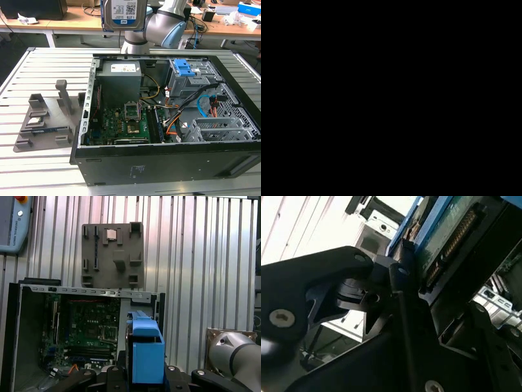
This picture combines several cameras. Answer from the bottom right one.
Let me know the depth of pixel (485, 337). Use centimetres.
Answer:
I'd say 9.6 centimetres.
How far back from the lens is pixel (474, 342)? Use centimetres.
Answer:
10.0 centimetres, roughly.
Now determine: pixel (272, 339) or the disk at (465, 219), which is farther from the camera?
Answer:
The disk at (465, 219), by depth.
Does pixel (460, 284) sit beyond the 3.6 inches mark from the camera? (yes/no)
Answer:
yes
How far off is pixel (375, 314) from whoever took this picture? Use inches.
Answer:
About 4.4 inches.
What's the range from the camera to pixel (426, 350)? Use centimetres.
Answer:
Roughly 7.6 centimetres from the viewpoint.
